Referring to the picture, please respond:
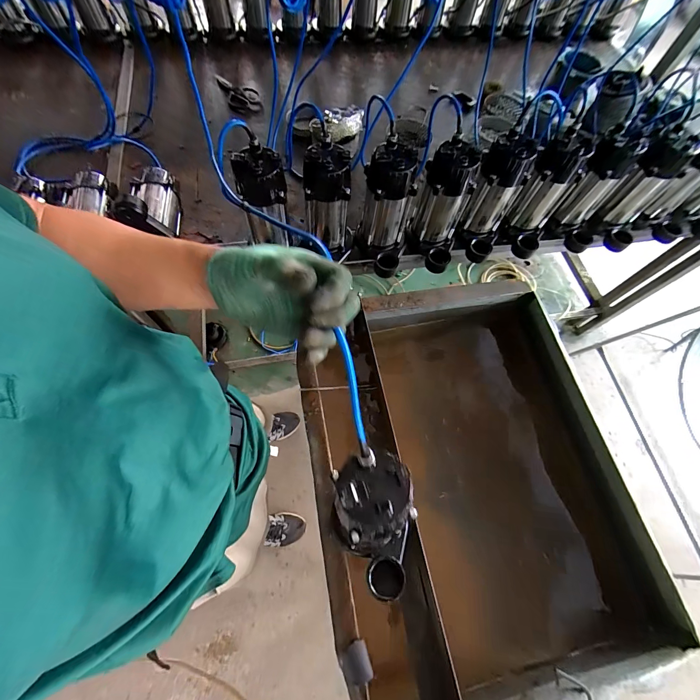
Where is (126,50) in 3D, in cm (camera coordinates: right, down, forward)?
(-71.3, -95.6, 104.8)

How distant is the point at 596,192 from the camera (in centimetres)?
76.6

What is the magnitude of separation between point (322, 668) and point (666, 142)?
169.6cm

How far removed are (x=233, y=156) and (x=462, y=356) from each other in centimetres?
66.9

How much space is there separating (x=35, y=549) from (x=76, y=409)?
3.08 inches

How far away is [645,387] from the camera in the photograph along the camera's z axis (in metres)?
1.603

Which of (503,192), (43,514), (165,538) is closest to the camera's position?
(43,514)

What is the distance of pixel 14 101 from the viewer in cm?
92.5

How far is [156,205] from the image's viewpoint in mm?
732

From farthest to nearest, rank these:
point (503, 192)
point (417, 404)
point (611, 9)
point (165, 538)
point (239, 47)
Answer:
1. point (611, 9)
2. point (239, 47)
3. point (417, 404)
4. point (503, 192)
5. point (165, 538)

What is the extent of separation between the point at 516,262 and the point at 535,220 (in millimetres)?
1177

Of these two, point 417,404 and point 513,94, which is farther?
point 513,94

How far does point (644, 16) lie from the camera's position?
176.7 centimetres

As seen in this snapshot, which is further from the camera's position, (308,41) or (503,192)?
(308,41)

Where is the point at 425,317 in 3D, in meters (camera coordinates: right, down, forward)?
(0.186, -0.080, 0.803)

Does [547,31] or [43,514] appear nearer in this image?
[43,514]

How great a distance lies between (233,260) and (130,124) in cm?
95.4

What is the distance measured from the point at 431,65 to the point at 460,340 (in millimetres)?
1206

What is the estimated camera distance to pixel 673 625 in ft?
1.887

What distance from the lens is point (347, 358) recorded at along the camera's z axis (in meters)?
0.329

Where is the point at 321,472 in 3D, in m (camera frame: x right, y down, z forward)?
(-0.051, 0.222, 0.596)

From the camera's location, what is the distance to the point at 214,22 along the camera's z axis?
3.454 feet

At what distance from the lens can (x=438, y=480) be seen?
30.87 inches
